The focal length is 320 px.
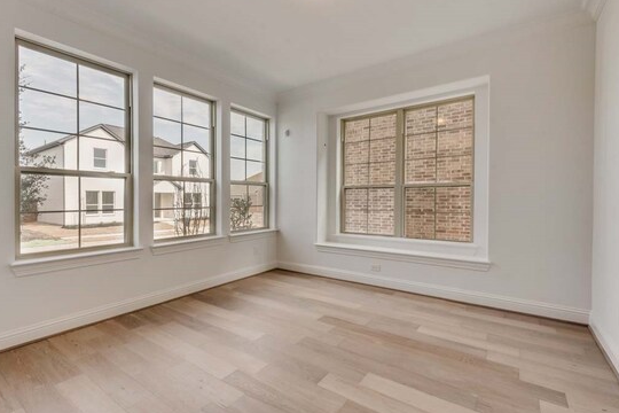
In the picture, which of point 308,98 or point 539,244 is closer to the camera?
point 539,244

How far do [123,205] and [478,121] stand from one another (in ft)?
12.9

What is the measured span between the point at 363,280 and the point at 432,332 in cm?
148

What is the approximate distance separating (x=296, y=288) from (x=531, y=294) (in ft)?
8.04

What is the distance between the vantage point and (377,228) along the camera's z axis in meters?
4.42

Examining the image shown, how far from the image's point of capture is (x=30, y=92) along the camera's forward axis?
2479 millimetres

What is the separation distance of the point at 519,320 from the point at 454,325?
2.17 feet

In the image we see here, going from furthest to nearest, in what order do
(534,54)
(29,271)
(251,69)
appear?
(251,69) → (534,54) → (29,271)

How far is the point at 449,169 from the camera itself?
385 cm

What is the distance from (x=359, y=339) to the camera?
2.62 metres

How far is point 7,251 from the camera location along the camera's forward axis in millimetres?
2334

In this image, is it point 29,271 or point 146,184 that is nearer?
point 29,271

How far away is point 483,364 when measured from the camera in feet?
7.43

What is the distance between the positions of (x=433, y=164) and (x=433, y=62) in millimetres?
1184

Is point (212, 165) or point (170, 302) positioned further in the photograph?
point (212, 165)

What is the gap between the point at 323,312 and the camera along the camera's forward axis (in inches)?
125

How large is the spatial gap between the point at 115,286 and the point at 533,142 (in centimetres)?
425

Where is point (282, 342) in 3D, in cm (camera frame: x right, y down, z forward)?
(-22, 107, 253)

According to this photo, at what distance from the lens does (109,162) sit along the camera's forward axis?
3.01 meters

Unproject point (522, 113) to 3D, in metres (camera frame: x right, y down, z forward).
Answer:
(2.08, -0.92, 3.14)

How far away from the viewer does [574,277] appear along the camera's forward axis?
9.73 ft

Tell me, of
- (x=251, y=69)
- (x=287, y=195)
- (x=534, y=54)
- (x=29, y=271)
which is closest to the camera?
(x=29, y=271)

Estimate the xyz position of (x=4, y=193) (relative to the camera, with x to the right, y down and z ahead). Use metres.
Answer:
(-2.30, -0.10, 2.31)
